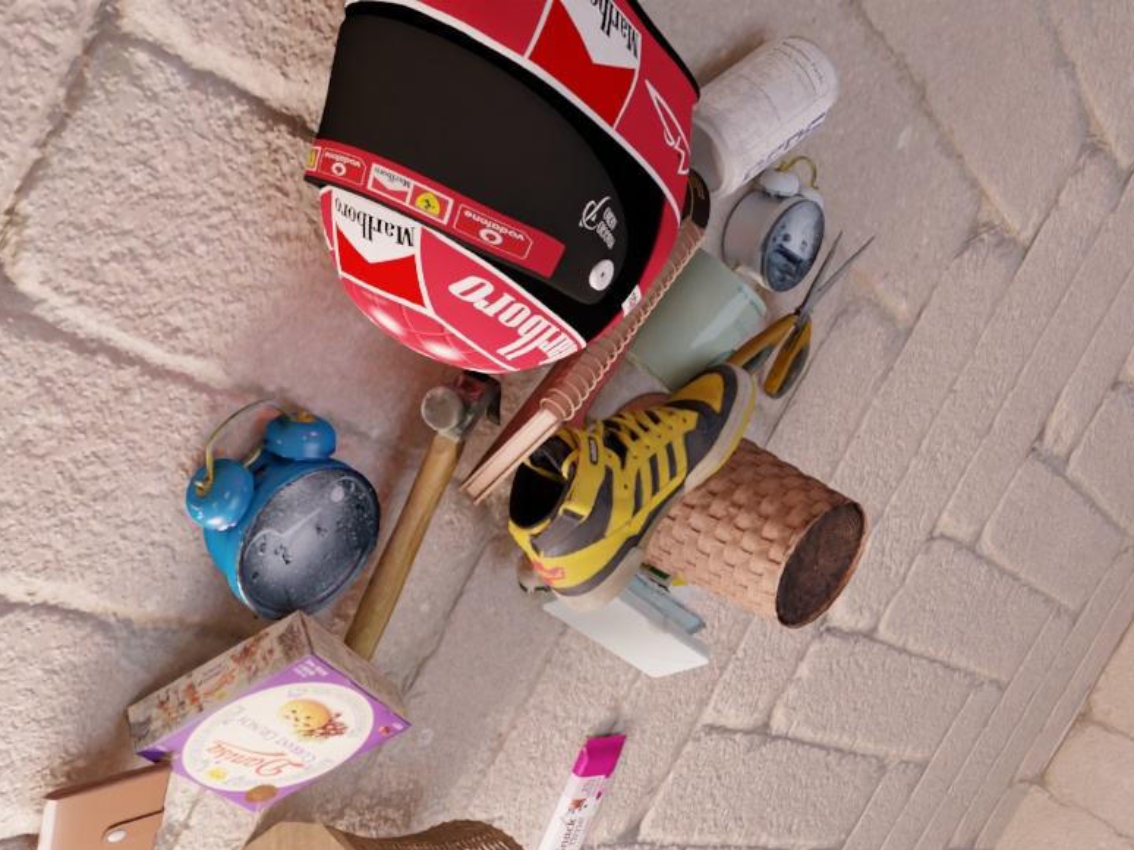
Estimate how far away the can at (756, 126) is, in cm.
105.0
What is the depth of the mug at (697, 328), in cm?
112.8
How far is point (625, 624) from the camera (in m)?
1.193
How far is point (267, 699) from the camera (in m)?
0.938
